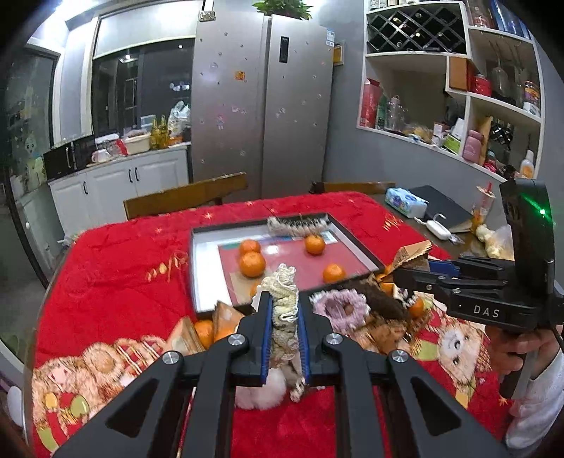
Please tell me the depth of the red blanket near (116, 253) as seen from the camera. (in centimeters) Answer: 37.6 cm.
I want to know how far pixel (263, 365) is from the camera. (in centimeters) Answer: 7.2 cm.
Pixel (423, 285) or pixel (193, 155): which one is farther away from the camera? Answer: Pixel (193, 155).
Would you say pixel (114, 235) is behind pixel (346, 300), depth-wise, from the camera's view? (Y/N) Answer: Y.
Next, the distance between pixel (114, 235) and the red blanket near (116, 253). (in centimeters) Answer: 9.5 cm.
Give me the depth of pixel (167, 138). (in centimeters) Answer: 137.8 cm.
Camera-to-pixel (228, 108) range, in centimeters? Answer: 104.1 cm.
